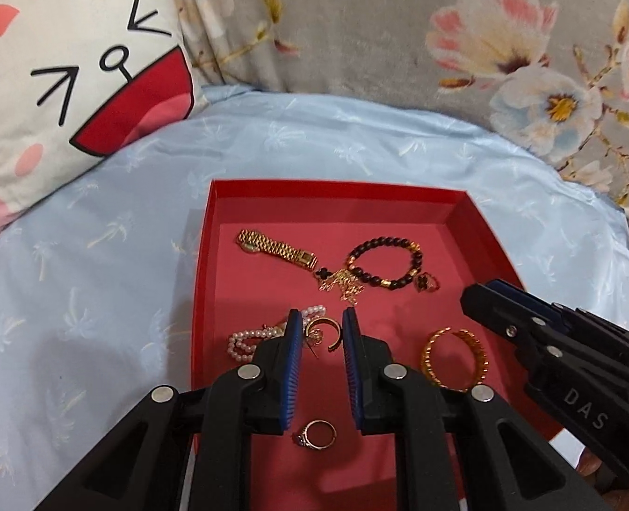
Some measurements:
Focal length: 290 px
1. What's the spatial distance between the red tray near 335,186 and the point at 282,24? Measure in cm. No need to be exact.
28 cm
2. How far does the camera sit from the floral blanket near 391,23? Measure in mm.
281 mm
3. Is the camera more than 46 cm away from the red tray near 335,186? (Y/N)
N
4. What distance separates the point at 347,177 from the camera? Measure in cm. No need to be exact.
31 cm
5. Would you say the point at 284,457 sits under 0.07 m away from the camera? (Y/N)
N
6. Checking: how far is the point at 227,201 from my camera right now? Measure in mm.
226 mm
